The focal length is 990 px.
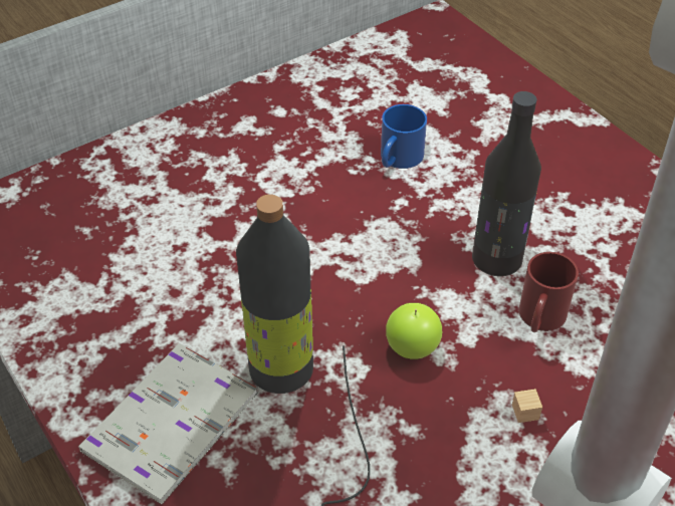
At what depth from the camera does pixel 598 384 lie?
860 millimetres

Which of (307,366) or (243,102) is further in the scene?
(243,102)

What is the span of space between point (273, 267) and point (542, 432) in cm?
42.3

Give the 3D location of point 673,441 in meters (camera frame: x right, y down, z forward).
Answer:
(0.431, 0.242, 1.267)

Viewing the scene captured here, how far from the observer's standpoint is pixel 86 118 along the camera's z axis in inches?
64.57

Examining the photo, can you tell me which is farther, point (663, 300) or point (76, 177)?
point (76, 177)

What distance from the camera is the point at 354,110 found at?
1722 mm

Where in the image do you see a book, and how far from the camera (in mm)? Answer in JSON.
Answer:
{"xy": [169, 422], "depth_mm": 1272}

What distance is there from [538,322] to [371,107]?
1.869 ft

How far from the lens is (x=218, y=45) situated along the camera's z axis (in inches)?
67.24

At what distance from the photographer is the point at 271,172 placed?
1.614 metres

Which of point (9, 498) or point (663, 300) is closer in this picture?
point (663, 300)

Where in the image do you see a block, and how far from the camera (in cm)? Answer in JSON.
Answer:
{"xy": [526, 406], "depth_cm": 126.9}

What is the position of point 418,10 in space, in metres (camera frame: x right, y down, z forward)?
(0.158, -0.475, 1.932)

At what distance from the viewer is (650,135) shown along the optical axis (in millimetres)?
2829

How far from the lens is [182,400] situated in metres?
1.295

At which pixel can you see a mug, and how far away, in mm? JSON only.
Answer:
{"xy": [546, 300], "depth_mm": 1342}

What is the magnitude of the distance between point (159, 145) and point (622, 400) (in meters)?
1.034

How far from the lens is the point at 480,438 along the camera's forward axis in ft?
4.167

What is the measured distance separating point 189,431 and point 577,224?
68.0 cm
